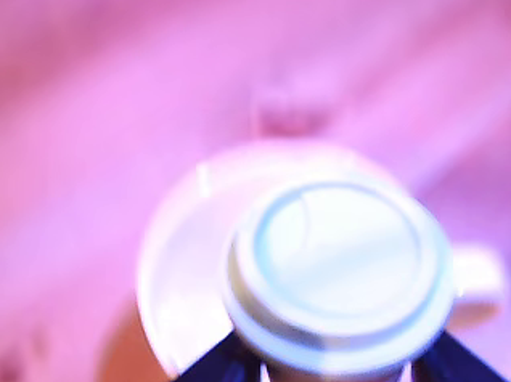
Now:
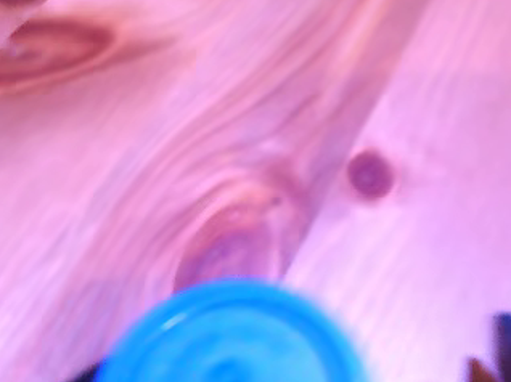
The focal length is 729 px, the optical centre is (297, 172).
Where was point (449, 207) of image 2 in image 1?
out of view
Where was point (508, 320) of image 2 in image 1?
on the gripper
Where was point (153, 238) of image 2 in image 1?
out of view
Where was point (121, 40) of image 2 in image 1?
out of view
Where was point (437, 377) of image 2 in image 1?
out of view
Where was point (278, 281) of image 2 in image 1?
out of view
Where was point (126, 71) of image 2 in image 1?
out of view
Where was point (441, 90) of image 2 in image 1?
out of view
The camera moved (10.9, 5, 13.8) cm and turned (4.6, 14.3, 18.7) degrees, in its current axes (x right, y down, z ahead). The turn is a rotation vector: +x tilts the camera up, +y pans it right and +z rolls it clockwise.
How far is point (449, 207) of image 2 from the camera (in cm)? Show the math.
In image 1: out of view, so can't triangulate
Estimated depth ≈ 16.1 cm
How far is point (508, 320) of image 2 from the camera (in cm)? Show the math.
In image 1: it moves with the camera, so can't triangulate
Estimated depth ≈ 12.9 cm
